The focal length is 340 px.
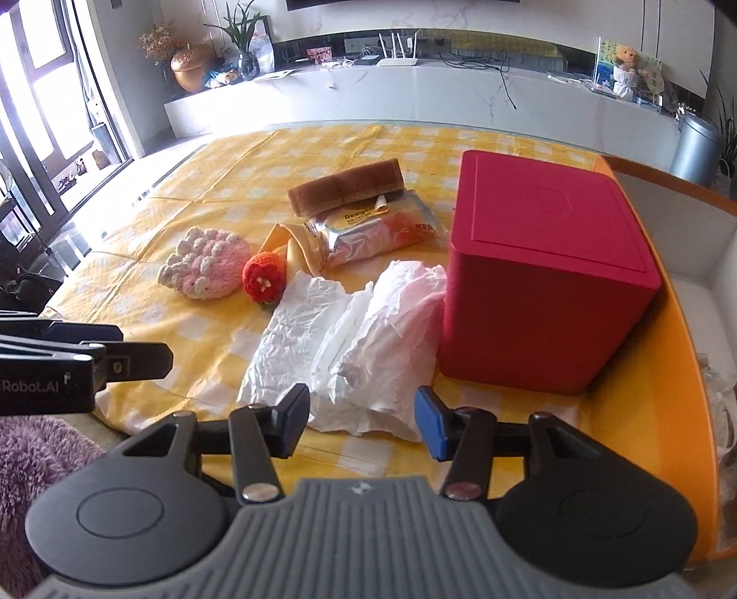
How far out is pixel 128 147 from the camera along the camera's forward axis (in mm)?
1909

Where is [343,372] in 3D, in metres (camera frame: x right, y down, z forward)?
(-0.011, 0.035, 0.196)

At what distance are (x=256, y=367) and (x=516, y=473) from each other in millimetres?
199

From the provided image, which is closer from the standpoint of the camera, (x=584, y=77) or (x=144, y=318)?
(x=144, y=318)

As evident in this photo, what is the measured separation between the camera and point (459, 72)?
4.251 ft

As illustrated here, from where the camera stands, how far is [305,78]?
152.6 cm

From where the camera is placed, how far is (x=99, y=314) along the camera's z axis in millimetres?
337

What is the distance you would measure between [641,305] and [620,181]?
16.2 centimetres

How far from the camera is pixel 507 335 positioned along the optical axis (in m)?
0.189

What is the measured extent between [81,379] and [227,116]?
7.359 feet

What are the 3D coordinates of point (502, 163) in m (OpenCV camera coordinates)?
(0.094, -0.100, 0.206)

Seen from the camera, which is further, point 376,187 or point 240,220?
point 240,220

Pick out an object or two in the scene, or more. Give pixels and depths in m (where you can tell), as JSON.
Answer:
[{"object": "red box", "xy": [548, 276], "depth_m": 0.149}, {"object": "orange storage bin", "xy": [645, 405], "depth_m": 0.135}, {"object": "bag", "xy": [341, 345]}]

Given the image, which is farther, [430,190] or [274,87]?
[274,87]

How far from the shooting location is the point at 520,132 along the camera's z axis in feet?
4.624

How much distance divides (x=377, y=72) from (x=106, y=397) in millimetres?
1740

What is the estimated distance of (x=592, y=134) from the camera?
4.113ft

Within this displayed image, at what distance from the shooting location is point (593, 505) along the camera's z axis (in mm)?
45
